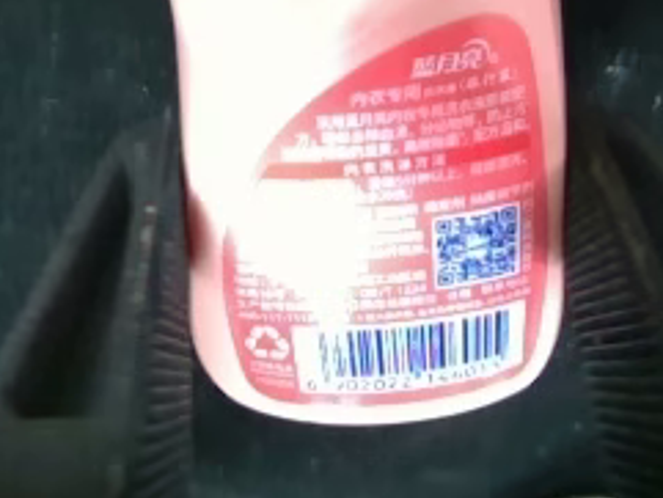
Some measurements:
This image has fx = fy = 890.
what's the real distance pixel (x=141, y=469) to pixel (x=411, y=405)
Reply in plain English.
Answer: Estimated: 4.3 cm.
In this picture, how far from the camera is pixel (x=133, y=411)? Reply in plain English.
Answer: Close to 7.7 cm.
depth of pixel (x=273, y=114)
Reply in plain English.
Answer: Estimated at 9.4 cm.
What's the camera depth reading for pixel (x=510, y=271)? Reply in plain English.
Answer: 10.3 cm, roughly.
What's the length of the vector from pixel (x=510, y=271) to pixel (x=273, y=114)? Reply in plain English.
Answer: Around 3.3 cm.
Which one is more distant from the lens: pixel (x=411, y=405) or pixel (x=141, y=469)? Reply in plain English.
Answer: The farther one is pixel (x=411, y=405).
